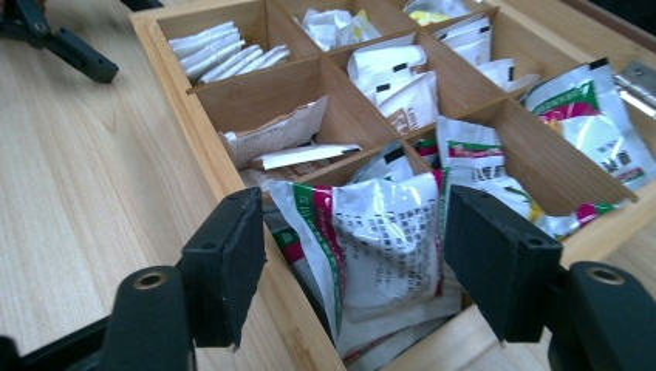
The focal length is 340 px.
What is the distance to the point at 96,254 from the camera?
0.183m

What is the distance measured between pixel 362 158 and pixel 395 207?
25mm

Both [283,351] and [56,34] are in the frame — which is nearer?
[283,351]

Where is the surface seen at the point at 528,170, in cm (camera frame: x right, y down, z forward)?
(10.4, -0.7, 17.3)

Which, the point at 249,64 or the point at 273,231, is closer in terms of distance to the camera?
the point at 273,231

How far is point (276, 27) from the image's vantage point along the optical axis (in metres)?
0.211

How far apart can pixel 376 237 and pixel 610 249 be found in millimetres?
88

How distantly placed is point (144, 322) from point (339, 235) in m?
0.077

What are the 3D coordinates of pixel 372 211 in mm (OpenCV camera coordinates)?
(16, 9, 123)

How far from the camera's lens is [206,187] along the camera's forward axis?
0.213 meters

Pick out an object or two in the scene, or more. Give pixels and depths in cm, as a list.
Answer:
- box wall [203, 142]: 13.8 cm

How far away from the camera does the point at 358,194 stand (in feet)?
0.404

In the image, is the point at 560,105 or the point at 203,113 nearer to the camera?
the point at 203,113

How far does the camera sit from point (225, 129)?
0.178m

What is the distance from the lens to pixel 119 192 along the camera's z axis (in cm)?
20.6

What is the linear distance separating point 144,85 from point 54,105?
0.062 metres

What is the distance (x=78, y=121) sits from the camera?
0.237m

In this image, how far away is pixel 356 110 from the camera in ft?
0.548
